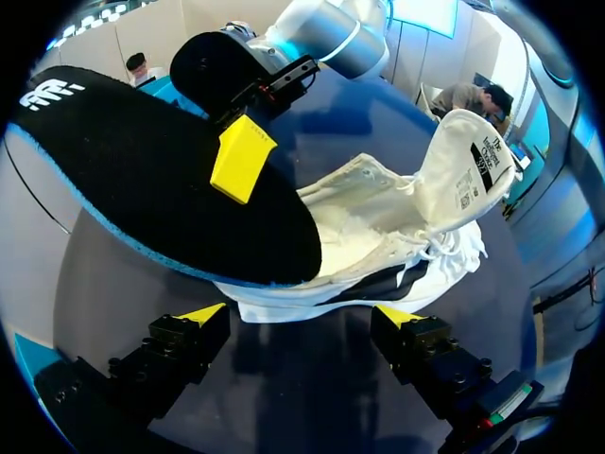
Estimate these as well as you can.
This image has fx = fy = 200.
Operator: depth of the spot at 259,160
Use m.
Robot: 0.09 m
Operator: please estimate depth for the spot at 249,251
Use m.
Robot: 0.08 m
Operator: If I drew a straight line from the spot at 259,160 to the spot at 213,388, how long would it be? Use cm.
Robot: 21 cm
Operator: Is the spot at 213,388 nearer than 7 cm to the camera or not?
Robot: No
